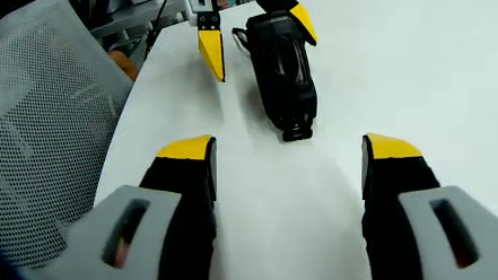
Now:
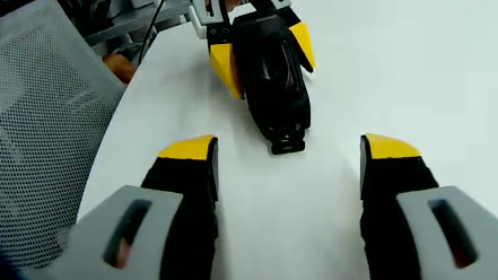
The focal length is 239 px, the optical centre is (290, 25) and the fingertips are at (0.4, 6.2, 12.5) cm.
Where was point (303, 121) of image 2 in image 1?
[311, 111]
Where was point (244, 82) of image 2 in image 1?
[258, 76]
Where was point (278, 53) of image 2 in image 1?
[290, 51]
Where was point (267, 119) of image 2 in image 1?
[277, 109]
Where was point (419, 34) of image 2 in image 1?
[414, 35]
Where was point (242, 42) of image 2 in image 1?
[256, 42]
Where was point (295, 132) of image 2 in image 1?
[303, 121]
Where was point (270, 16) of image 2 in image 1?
[281, 17]
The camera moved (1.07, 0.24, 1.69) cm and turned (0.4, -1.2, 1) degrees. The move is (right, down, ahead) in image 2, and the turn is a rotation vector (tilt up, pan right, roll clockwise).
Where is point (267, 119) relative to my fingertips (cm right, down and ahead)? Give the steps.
Match in image 1: (277, 109)
Lens distortion: small
Without the rotation = (277, 109) rotated by (-0.4, 1.2, -1) degrees = (283, 111)
Shift in x = 283 − 267 = 16 px
Pixels from centre = 283 − 290 = -7 px
Depth = (focal length × move right − pixels from centre × move ahead) / shift = (239 × 1.07 − (-7) × 1.69) / 16 = (255.73 − (-11.83)) / 16 = 267.56 / 16 = 16.7 cm
Right of the camera ≈ -1.7 cm
Down from the camera ≈ 7.0 cm
Offset = (right, down, depth) − fingertips = (-1.7, 7.0, 16.7) − (0.4, 6.2, 12.5) = (-2.1, 0.8, 4.2) cm
Between the fingers? no
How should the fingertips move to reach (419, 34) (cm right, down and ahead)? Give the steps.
Match in image 1: (414, 35)
Lens distortion: too large to triangulate
Estimated depth ≈ 26.8 cm
Right of the camera ≈ 16.2 cm
Down from the camera ≈ 1.1 cm
Offset = (right, down, depth) − fingertips = (16.2, 1.1, 26.8) − (0.4, 6.2, 12.5) = (15.8, -5.1, 14.3) cm
Between the fingers? no
